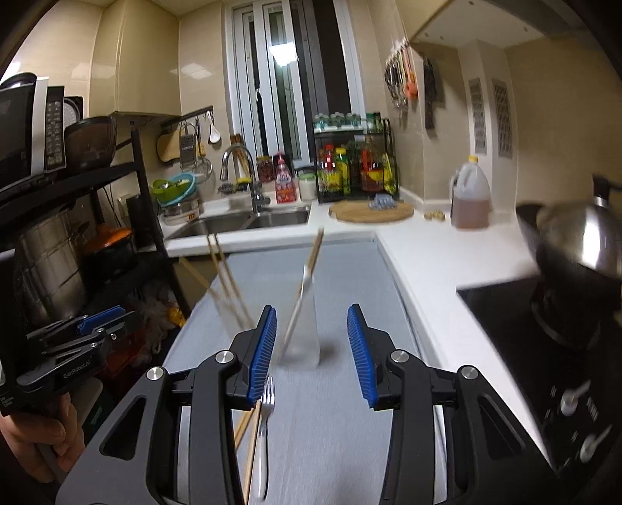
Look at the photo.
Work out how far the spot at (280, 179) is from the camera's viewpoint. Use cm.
I'd estimate 121.0 cm.
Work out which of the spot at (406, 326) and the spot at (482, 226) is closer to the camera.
The spot at (406, 326) is closest.
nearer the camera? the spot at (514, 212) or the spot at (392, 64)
The spot at (514, 212) is the nearer one.
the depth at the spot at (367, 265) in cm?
Estimated at 63.7 cm.
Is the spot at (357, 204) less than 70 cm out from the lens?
no
